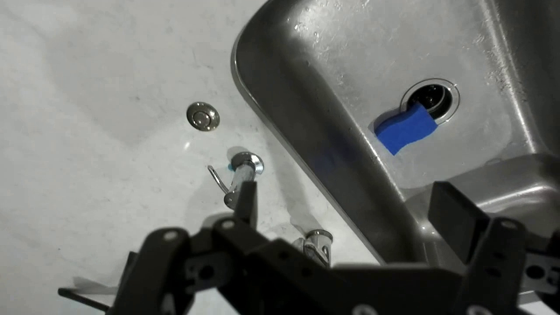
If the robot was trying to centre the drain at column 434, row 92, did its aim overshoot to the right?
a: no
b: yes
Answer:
a
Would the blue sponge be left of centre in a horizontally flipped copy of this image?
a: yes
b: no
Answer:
a
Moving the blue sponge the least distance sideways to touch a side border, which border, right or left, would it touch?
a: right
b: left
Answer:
a
